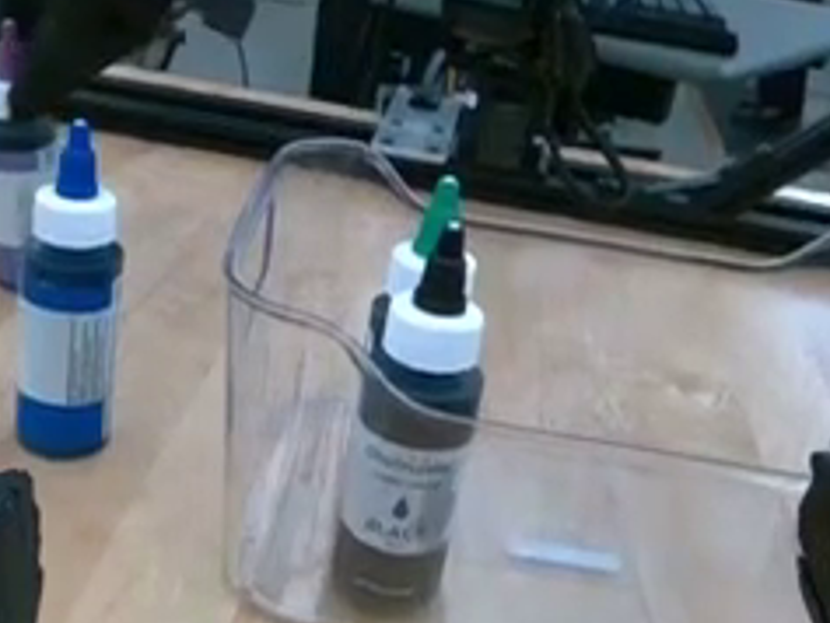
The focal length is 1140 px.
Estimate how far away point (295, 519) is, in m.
0.375
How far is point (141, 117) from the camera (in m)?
0.767
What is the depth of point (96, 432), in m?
0.406
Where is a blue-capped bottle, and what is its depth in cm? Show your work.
Pixel: (68, 369)
Opposite edges: (61, 457), (80, 122)
Span in the image = sqrt((80 - 61)^2 + (457 - 122)^2) = 336 px
Actual span ≈ 11.8 cm
Distance = focal length * actual span / span in the image = 1140 * 11.8 / 336 = 40.0 cm
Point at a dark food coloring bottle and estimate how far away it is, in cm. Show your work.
Pixel: (404, 449)
Opposite edges: (375, 599), (456, 227)
Span in the image = sqrt((456 - 375)^2 + (599 - 227)^2) = 381 px
Actual span ≈ 11.3 cm
Distance = focal length * actual span / span in the image = 1140 * 11.3 / 381 = 33.8 cm
